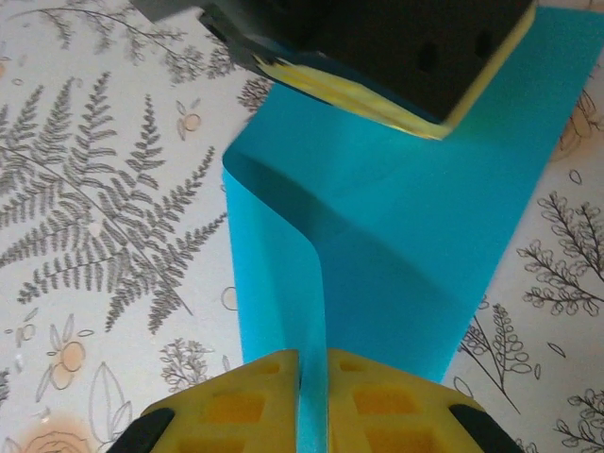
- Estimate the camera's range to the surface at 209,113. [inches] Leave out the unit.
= 5.8
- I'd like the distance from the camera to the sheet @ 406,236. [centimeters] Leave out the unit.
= 11.5
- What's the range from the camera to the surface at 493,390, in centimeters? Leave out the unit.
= 10.2
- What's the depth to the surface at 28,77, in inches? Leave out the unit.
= 7.1
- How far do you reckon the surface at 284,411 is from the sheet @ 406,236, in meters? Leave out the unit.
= 0.069
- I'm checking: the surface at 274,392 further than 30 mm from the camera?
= yes
